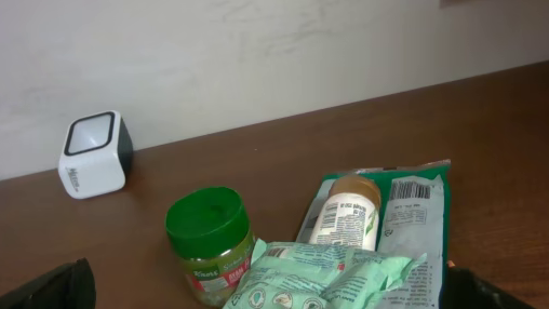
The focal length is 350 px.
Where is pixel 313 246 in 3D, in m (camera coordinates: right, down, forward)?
(0.027, 0.065, 0.249)

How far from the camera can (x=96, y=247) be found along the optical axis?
1.320ft

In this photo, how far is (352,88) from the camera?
620 millimetres

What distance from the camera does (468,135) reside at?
46.6 cm

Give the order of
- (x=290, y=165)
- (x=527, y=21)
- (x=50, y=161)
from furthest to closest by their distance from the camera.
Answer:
(x=50, y=161) → (x=527, y=21) → (x=290, y=165)

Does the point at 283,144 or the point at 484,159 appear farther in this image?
the point at 283,144

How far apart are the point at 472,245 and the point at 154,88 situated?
504 millimetres

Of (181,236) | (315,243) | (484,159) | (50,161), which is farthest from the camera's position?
(50,161)

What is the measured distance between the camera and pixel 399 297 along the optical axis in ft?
0.807

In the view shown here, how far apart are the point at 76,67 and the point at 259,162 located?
343 millimetres

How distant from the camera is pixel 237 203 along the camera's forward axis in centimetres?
28.0

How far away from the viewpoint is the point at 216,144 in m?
0.590

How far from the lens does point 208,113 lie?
617 mm

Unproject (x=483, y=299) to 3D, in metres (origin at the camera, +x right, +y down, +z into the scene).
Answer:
(0.046, 0.032, 0.078)

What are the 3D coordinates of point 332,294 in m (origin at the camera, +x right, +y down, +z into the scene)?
(0.032, 0.078, 0.197)

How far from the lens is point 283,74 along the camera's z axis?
0.596 meters

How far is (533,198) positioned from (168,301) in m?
0.361

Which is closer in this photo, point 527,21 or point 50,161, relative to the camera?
point 527,21

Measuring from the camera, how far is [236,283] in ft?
0.925

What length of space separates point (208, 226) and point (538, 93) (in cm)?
53.4

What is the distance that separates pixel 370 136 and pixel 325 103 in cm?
14.1

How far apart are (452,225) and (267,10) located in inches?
15.80

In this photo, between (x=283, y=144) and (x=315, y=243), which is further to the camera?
(x=283, y=144)
